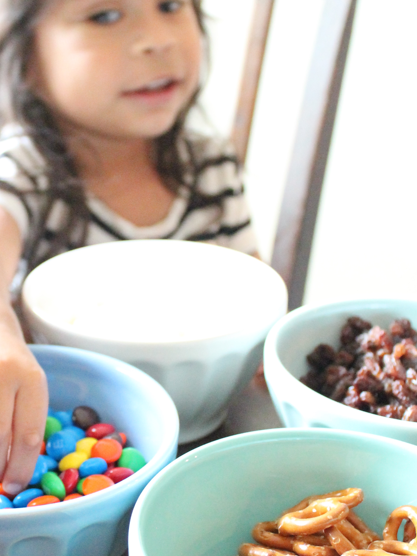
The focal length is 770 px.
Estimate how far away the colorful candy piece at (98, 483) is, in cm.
46.7
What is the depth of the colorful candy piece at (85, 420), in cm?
54.6
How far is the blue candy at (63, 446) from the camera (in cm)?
51.3
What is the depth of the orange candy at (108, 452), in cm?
49.9
